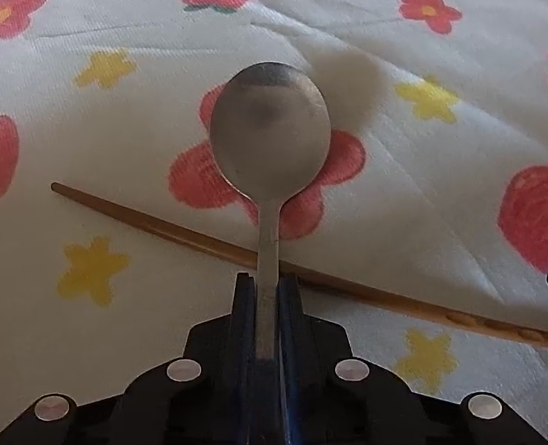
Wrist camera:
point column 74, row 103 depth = 6.4 inches
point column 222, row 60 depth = 6.8 inches
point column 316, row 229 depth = 5.6 inches
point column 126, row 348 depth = 4.9 inches
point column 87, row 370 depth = 4.7 inches
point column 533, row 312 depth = 5.1 inches
